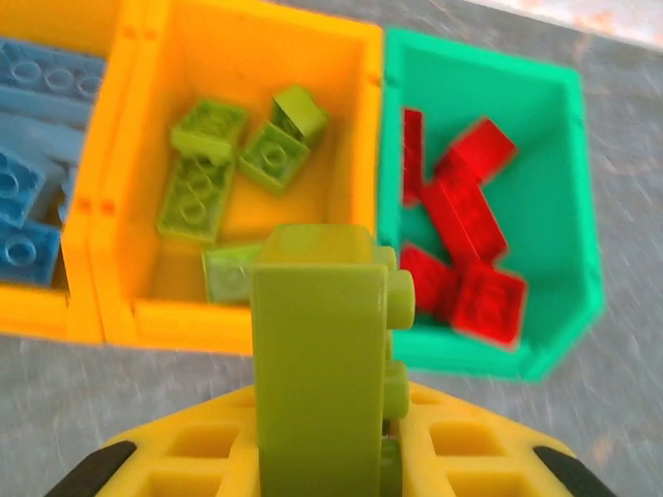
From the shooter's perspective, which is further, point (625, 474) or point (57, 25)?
point (625, 474)

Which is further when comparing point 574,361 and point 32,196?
point 574,361

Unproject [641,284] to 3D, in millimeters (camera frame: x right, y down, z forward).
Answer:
(239, 26, 306)

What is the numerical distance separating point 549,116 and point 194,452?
26.2cm

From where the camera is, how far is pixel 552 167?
9.36 inches

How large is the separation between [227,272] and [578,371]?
0.807 ft

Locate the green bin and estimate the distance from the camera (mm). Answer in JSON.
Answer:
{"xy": [568, 207], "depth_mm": 223}

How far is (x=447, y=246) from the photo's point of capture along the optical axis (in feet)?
0.853

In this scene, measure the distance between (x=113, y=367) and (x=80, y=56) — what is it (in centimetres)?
17.2

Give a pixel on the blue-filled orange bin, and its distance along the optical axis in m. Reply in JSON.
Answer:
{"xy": [41, 316], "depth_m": 0.190}

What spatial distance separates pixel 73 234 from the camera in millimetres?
165

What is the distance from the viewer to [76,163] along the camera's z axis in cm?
21.6

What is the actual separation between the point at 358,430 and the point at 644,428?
31.8cm

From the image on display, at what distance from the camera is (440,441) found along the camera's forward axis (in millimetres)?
69

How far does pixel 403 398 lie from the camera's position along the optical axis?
0.221 ft

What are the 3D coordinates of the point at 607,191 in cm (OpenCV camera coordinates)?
(22.4, -4.7, 32.1)

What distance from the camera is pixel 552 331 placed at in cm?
22.1

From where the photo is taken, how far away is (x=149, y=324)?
0.645ft

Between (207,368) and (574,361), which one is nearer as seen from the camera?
(207,368)

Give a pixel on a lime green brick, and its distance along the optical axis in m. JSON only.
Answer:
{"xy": [320, 342], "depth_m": 0.060}
